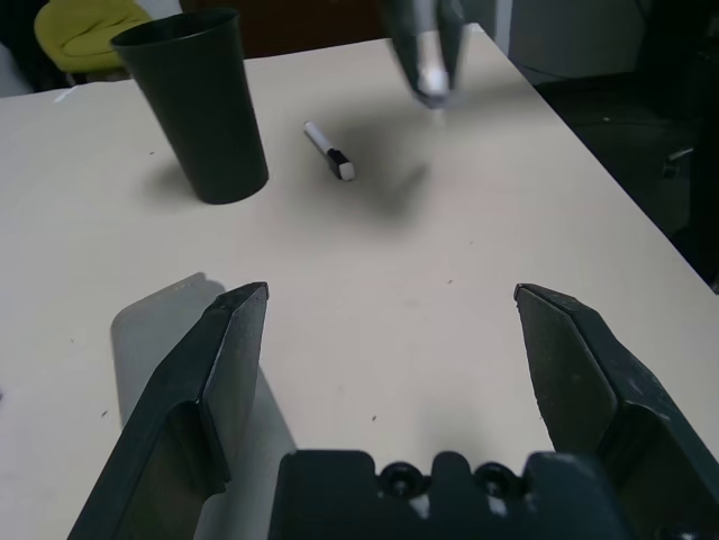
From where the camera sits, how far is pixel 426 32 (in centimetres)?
23.0

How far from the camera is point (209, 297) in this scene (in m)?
0.220

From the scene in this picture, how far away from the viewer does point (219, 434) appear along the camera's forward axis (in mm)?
82

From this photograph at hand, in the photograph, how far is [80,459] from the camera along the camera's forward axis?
7.56 inches

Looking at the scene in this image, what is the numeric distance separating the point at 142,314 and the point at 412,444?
0.469 feet

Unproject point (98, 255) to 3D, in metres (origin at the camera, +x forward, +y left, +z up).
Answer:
(0.310, 0.185, 0.009)

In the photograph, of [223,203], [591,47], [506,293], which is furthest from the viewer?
[591,47]

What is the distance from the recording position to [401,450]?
6.91 inches

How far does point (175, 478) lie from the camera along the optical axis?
74 mm

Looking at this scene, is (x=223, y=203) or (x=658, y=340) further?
(x=223, y=203)

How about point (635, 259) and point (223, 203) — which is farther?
point (223, 203)

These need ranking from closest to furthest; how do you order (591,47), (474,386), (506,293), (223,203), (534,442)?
1. (534,442)
2. (474,386)
3. (506,293)
4. (223,203)
5. (591,47)

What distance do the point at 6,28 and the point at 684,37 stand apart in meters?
2.521

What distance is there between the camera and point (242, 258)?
0.284 meters

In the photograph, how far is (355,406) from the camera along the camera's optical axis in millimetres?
193

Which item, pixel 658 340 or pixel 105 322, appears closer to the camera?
pixel 658 340

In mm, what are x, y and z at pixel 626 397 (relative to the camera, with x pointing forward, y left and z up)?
(74, -45, -22)

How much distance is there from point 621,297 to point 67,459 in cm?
26.9

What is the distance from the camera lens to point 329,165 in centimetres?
35.5

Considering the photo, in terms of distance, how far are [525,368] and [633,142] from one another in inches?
76.12

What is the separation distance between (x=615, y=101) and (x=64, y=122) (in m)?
2.203

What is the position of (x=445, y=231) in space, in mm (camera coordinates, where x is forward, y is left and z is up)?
(275, -53, 24)

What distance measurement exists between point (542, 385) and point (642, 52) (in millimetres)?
2492
